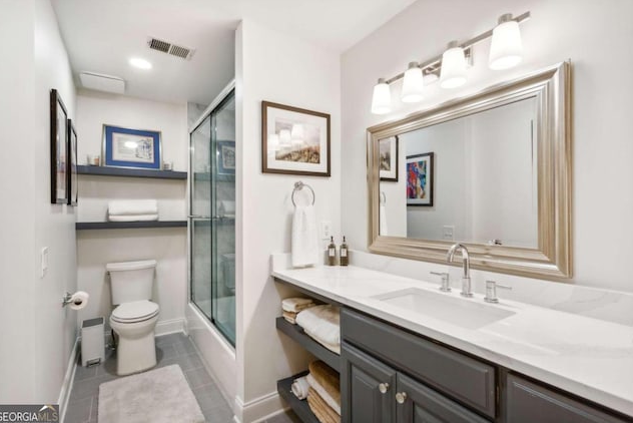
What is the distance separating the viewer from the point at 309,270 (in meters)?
1.93

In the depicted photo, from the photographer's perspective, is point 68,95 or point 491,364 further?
point 68,95

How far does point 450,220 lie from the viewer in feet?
5.19

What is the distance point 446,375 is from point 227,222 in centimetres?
188

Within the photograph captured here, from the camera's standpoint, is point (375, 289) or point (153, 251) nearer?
point (375, 289)

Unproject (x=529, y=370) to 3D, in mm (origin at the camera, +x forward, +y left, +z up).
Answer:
(747, -521, -389)

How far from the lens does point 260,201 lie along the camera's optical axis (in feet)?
6.15

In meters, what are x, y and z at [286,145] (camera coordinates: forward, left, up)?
(1.96, 0.19, 0.42)

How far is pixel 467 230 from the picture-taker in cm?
150

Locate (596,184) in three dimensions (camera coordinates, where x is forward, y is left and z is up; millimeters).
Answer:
(1081, -991, 94)

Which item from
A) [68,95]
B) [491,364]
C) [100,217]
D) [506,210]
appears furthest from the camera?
[100,217]

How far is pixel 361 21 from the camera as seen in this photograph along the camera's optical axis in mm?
1858

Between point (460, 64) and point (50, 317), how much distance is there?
2409 millimetres

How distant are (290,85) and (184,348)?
2519mm

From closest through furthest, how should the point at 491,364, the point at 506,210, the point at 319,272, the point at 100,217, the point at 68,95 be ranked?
the point at 491,364 → the point at 506,210 → the point at 319,272 → the point at 68,95 → the point at 100,217

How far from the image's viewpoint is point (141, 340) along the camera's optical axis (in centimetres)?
246

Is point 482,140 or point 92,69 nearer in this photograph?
point 482,140

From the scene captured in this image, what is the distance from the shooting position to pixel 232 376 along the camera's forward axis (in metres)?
1.98

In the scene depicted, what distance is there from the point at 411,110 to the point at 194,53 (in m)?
1.59

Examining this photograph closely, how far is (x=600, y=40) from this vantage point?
107 cm

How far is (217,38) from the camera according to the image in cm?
201

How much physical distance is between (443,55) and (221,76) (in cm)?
185

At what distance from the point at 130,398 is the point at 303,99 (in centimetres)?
235
